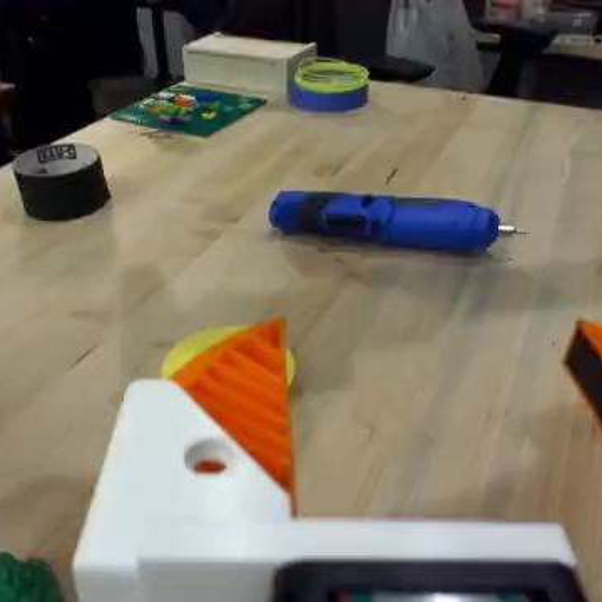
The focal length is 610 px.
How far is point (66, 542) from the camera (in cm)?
32.1
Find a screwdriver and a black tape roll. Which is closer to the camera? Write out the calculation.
Screwdriver: at (445, 224), depth ≈ 53.0 cm
Black tape roll: at (59, 173), depth ≈ 61.2 cm
Depths: 53.0 < 61.2
Closer: screwdriver
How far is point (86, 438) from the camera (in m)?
0.379
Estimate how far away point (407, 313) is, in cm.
48.1
